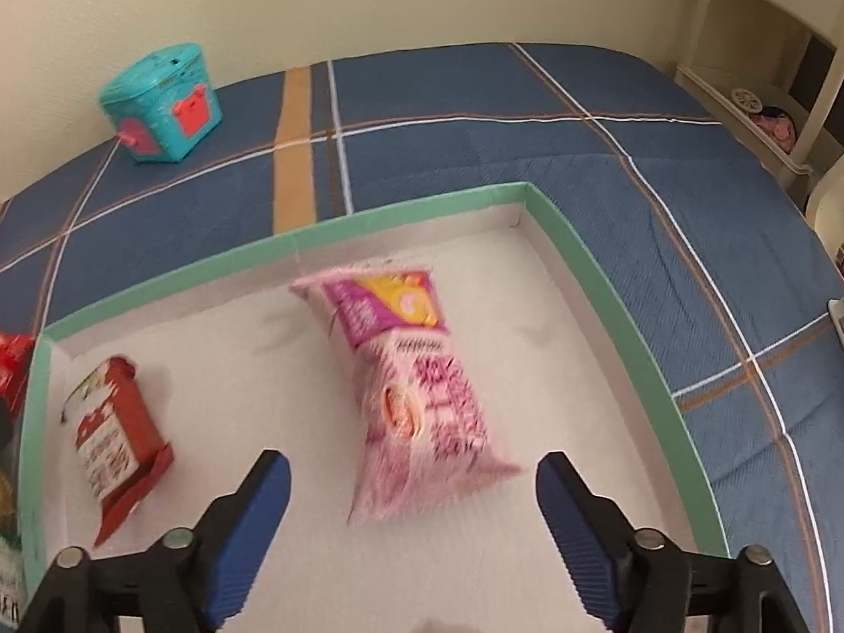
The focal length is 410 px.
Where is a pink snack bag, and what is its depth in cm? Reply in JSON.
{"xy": [416, 396], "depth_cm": 13.2}
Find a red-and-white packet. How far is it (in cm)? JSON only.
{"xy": [117, 443], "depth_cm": 14.2}
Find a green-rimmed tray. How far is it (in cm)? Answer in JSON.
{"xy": [622, 334], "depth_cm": 16.0}
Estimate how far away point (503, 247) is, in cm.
21.0
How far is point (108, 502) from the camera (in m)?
0.130
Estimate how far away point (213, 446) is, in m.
0.167
